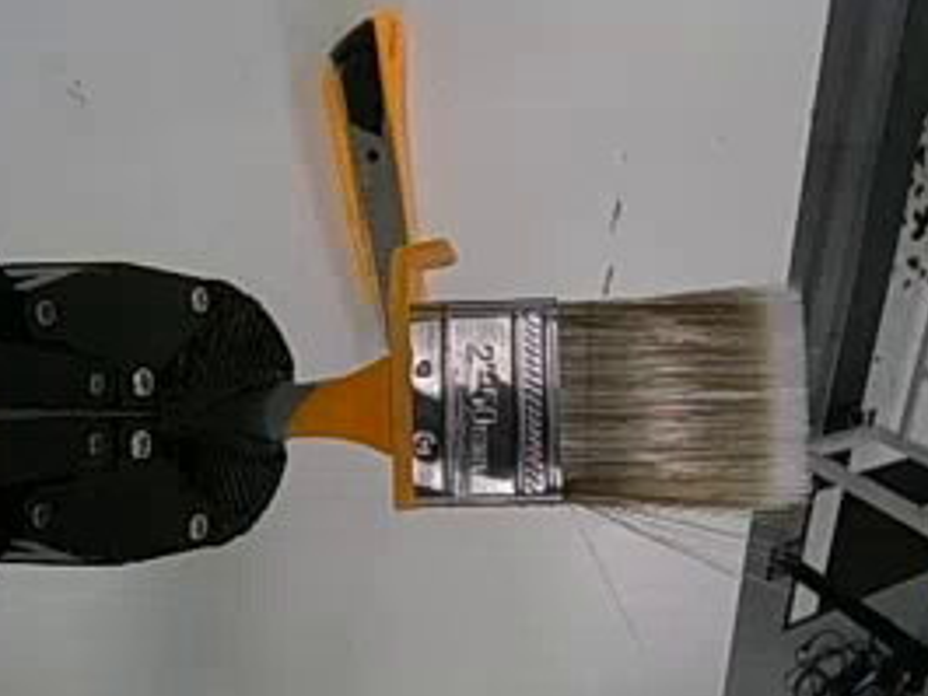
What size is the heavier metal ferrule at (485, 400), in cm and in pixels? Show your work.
Physical span ≈ 4.7 cm
Edges: (483, 306), (489, 502)
Span in the image = √((489 - 483)² + (502 - 306)²) = 196 px
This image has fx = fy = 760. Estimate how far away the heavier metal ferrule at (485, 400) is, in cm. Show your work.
Distance from the camera = focal length · physical span / span in the image = 760 · 4.7 / 196 = 18.2 cm
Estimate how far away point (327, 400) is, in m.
0.185
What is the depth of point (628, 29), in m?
0.374
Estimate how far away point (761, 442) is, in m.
0.176
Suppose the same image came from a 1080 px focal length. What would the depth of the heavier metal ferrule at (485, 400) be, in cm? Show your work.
Distance from the camera = focal length · physical span / span in the image = 1080 · 4.7 / 196 = 25.9 cm
